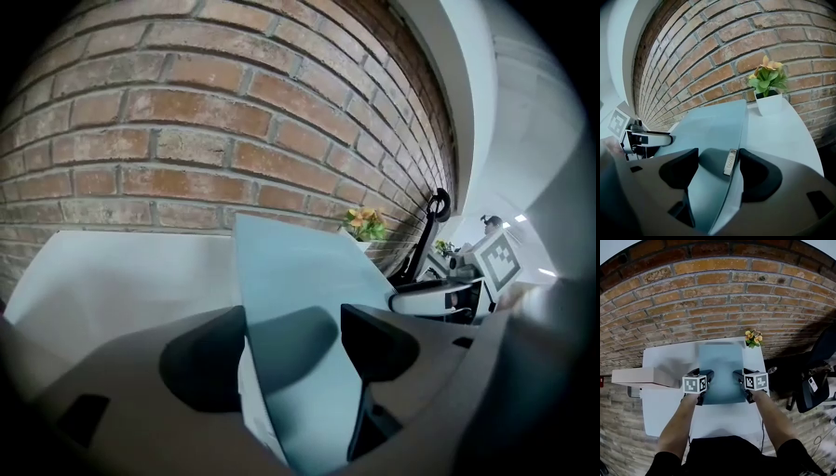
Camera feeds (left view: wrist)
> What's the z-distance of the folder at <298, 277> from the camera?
4.2 in.
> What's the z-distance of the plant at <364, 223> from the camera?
12.1 in.
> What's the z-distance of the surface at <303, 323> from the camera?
3.4 in.
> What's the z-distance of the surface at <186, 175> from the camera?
7.2 in.
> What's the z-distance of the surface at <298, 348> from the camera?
2.9 in.
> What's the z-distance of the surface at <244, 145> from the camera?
7.7 in.
